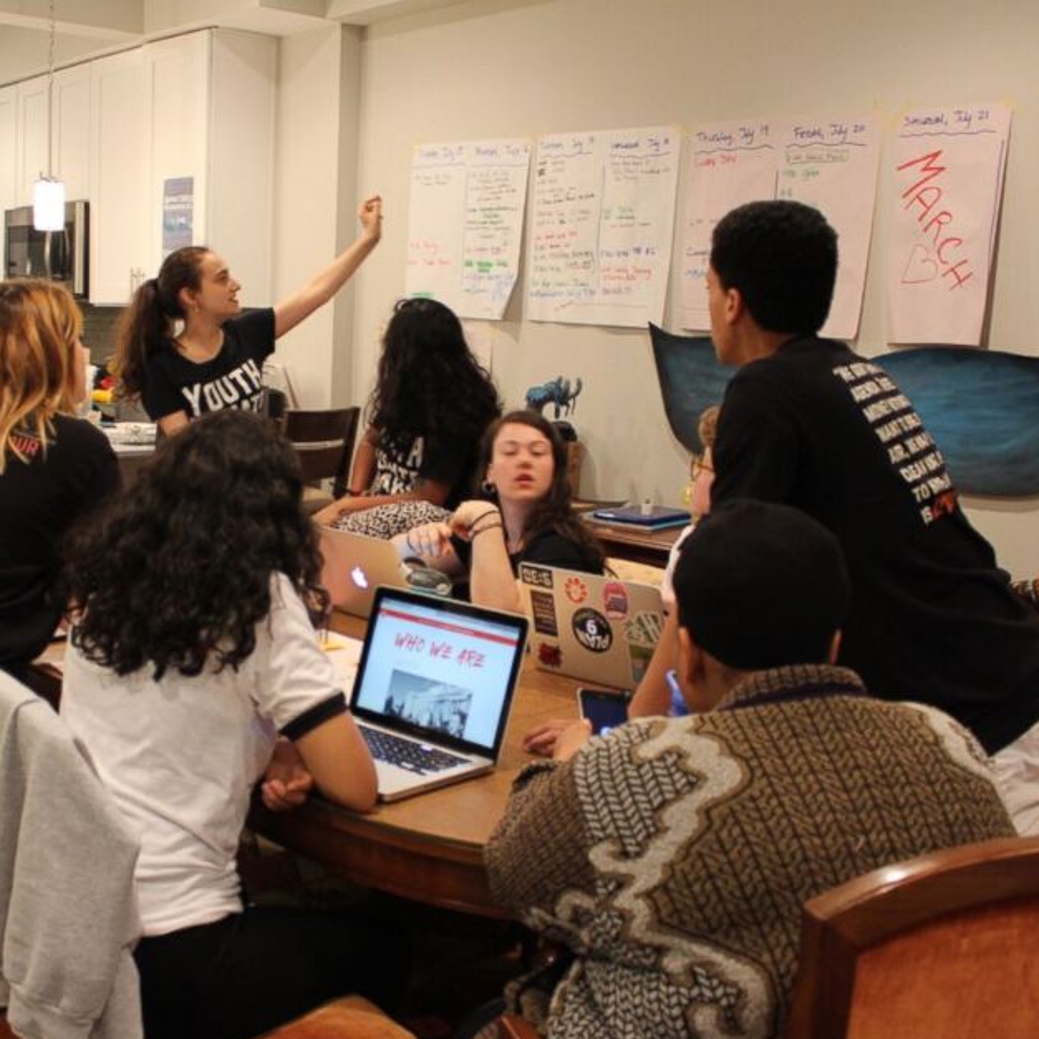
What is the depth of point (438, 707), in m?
2.008
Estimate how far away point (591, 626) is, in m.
2.316
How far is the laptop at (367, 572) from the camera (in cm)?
277.7
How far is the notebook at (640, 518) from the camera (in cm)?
421.5
